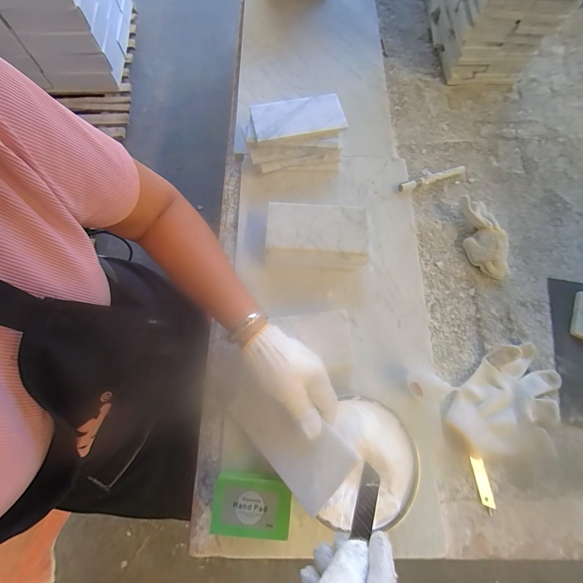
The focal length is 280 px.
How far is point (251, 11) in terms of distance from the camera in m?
0.608

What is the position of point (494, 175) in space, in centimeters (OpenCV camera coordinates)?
(38.4, -22.0, 53.3)

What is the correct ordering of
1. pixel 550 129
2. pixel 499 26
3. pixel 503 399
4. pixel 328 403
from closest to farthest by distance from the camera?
pixel 328 403 → pixel 503 399 → pixel 499 26 → pixel 550 129

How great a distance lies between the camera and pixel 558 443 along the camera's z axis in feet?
1.304

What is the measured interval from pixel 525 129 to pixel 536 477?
61.8 centimetres

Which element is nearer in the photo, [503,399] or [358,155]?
[503,399]

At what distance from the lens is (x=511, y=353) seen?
40.1 cm

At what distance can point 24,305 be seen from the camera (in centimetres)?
18.5

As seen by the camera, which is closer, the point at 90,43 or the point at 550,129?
the point at 550,129

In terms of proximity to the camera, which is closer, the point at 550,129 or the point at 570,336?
the point at 570,336

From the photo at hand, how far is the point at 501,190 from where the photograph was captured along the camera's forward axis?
1.726 ft

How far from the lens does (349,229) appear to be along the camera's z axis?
418mm

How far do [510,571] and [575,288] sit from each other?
115.4 cm

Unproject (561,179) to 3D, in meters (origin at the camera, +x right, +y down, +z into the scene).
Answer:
(0.506, -0.210, 0.528)

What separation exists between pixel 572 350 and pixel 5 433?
68.1 cm

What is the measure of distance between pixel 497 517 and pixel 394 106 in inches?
27.35

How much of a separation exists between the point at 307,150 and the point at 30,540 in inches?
32.55

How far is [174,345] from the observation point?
1.486 feet

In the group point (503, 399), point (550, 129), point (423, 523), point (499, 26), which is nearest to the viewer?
point (423, 523)

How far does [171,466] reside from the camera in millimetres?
472

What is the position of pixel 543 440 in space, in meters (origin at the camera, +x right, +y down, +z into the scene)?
(0.354, 0.209, 0.396)

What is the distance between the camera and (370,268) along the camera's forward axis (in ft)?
1.490

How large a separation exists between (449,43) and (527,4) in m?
0.125
